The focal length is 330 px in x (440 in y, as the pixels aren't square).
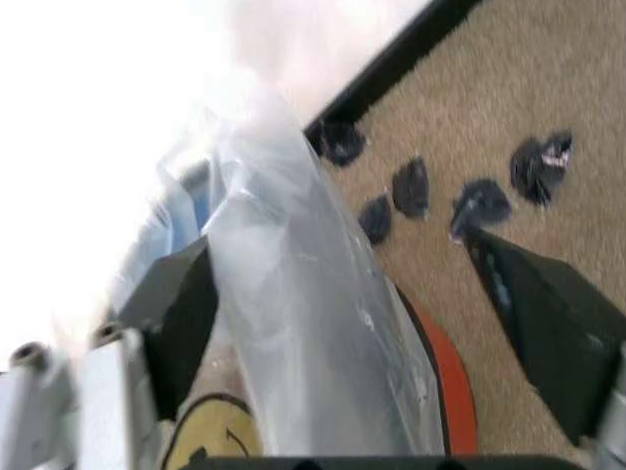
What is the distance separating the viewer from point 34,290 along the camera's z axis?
0.56 meters

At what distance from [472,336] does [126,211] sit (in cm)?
48.2

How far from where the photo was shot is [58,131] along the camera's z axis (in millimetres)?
382

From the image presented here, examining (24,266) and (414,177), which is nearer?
(414,177)

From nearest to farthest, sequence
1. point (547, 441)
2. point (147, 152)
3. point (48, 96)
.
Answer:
point (547, 441)
point (48, 96)
point (147, 152)

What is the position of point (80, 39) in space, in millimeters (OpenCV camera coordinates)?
(-232, -146, 325)

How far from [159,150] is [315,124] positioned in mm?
214

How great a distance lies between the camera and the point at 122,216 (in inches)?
19.54

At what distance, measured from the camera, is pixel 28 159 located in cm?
39.5

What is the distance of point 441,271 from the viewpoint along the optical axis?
36.8 centimetres

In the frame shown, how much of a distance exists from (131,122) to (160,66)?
0.07 meters

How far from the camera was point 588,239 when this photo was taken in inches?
11.61

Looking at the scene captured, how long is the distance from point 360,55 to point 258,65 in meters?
0.13

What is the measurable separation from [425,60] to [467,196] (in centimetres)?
16.0

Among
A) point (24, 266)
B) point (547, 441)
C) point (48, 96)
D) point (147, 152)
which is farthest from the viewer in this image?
point (24, 266)

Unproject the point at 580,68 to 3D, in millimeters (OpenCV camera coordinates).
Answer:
(272, -127, 330)

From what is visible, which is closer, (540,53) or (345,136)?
(540,53)

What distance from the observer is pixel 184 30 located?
0.34 m

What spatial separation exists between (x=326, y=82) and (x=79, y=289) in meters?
0.52

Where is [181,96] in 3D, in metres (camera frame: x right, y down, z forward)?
(-0.158, -0.124, 0.393)

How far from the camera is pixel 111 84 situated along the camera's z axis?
14.25 inches

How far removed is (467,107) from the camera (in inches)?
15.42

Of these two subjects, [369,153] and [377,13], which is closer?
[377,13]
